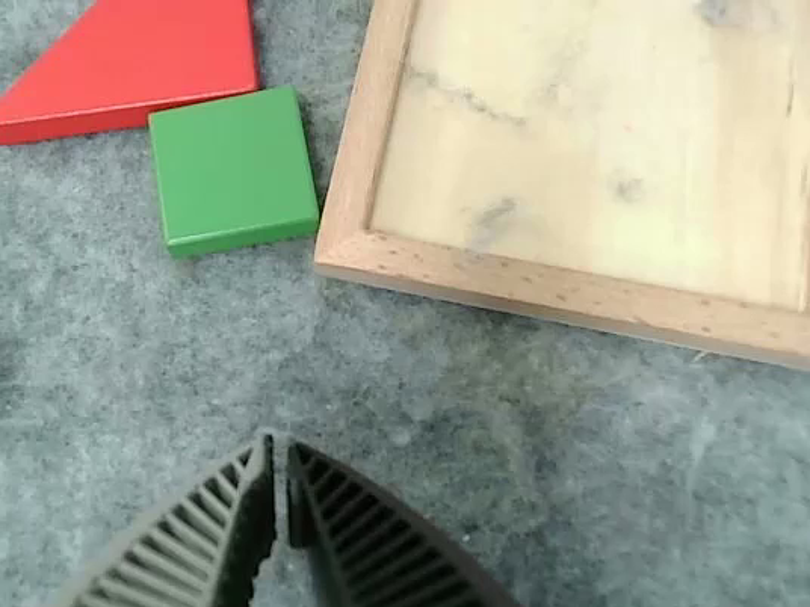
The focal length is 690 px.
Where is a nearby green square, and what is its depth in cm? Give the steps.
Location: (236, 168)
Endpoints: (158, 186), (309, 158)
Apparent size = sqrt((309 - 158)**2 + (186 - 158)**2) = 154 px
Real size ~ 3.7 cm
Depth = focal length * real size / apparent size = 690 * 3.7 / 154 = 16.6 cm
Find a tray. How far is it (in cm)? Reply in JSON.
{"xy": [547, 295], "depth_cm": 15.6}
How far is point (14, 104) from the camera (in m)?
0.175
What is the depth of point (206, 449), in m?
0.161
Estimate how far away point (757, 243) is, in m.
0.164
